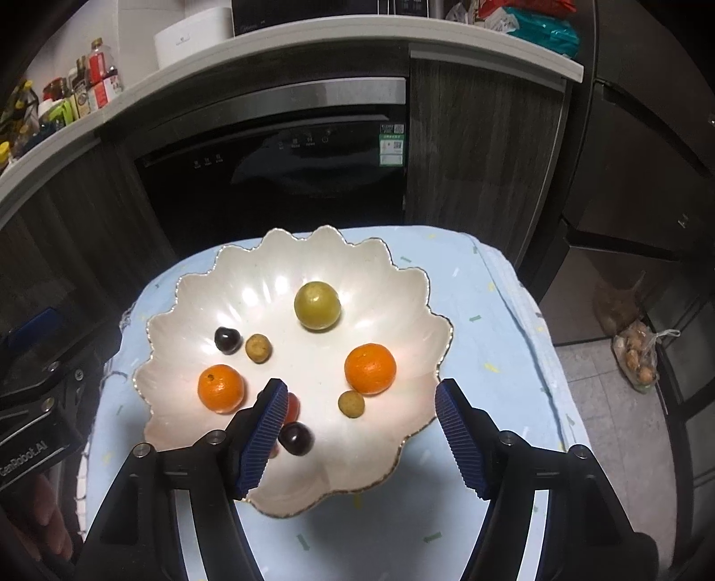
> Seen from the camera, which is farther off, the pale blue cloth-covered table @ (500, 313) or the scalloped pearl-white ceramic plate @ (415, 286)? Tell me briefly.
The pale blue cloth-covered table, by depth.
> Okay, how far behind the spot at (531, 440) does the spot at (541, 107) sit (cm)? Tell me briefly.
By about 13.7 centimeters.
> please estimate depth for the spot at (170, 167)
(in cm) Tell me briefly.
I'd say 42.0 centimeters.
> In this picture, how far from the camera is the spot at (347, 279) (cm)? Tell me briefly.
Depth: 29.8 centimeters.
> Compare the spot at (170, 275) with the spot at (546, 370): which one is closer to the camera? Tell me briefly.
Closer: the spot at (546, 370)
